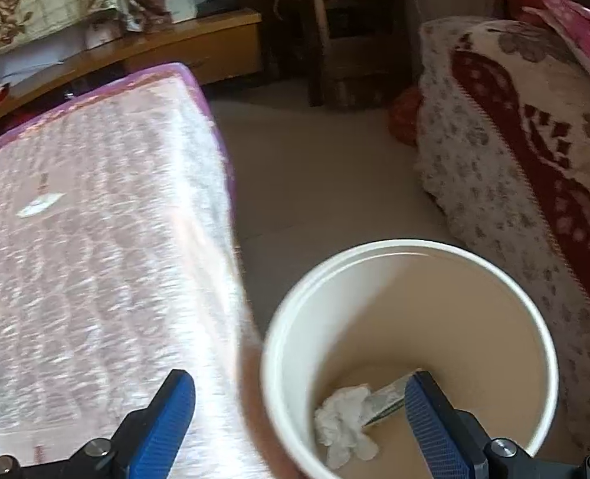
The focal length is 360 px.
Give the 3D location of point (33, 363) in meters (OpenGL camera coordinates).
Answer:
(-0.196, -0.087, -0.207)

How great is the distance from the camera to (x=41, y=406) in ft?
0.60

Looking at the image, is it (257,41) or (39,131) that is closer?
(39,131)

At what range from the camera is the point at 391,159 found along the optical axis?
1.10 m

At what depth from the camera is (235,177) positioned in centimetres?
112.1

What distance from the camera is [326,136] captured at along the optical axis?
1236 mm

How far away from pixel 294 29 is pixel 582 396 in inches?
65.79

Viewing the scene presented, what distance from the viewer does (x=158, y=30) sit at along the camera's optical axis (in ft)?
4.06

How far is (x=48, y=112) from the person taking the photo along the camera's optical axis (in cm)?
61.6

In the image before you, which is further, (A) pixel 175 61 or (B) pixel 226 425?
(A) pixel 175 61

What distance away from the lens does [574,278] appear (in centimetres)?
37.8

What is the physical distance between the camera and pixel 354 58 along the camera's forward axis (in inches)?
47.47

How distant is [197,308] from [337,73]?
120.1 centimetres

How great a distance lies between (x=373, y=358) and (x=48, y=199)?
0.47m

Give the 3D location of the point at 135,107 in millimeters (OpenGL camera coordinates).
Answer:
(-249, 215, -510)

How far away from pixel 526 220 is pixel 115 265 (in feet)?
1.91

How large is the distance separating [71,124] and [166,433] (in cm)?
61.4

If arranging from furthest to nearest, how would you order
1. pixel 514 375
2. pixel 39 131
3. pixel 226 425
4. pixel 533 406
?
pixel 39 131 → pixel 514 375 → pixel 533 406 → pixel 226 425

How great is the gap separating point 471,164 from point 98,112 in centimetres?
69.9

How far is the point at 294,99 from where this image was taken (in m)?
1.48

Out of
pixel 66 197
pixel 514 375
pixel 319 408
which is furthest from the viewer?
pixel 319 408

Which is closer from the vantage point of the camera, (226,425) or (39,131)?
(226,425)

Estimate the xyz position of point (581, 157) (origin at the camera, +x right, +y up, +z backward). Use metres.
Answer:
(0.394, 0.127, -0.378)
